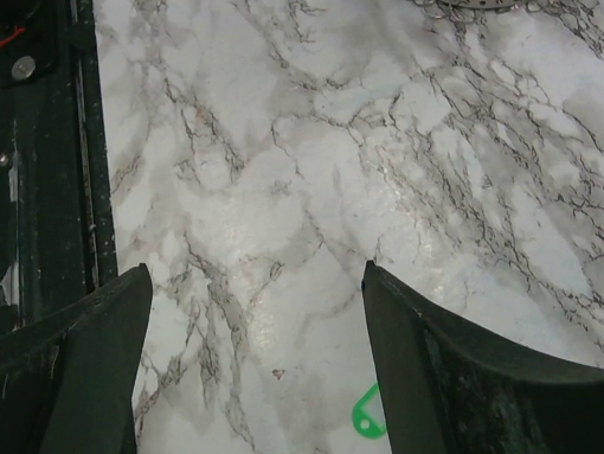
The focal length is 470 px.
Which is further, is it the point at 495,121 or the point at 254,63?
the point at 254,63

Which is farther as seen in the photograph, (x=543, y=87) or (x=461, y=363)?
(x=543, y=87)

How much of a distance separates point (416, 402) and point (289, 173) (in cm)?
26.2

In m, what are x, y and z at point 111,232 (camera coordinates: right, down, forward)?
(-0.155, 0.005, 0.371)

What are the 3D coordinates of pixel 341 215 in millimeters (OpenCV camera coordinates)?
(27, -8, 327)

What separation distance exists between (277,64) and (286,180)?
107 mm

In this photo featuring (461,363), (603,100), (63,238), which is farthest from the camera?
(63,238)

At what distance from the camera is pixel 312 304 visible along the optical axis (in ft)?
1.023

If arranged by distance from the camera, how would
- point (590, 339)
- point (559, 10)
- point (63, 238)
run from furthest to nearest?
1. point (63, 238)
2. point (559, 10)
3. point (590, 339)

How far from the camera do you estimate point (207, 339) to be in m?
0.321

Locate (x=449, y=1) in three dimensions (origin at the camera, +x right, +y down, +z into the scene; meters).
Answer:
(0.113, -0.174, 0.359)

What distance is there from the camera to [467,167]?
317 mm

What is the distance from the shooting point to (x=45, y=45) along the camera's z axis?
45.0 centimetres

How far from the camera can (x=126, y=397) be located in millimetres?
122

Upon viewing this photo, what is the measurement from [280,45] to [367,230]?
0.181m

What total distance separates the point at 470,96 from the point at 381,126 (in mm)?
64

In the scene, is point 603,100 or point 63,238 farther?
point 63,238

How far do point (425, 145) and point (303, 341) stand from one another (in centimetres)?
15.9

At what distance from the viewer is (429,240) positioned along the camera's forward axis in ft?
1.009

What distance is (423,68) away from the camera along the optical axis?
1.144 feet

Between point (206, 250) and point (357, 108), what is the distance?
0.155m

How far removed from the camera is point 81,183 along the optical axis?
1.304ft

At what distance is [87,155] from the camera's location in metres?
0.408
